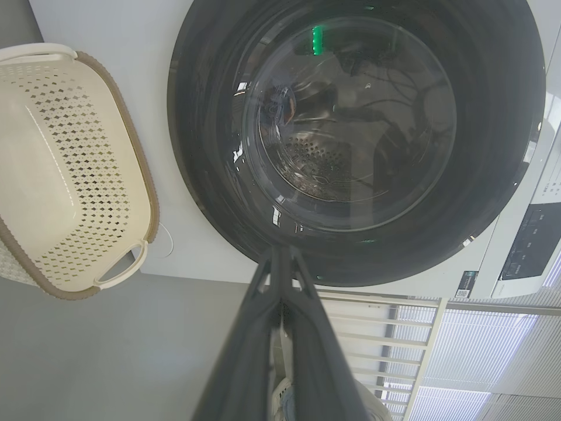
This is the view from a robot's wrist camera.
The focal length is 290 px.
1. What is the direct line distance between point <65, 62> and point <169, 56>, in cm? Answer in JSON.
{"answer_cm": 11.2}
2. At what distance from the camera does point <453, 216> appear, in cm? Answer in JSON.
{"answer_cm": 36.5}
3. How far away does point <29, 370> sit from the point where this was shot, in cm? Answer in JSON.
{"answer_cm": 39.4}
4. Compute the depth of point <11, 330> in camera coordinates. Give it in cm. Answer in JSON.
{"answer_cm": 37.2}
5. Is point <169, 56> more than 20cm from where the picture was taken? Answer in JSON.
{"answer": true}
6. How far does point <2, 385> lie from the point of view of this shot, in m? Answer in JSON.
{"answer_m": 0.358}
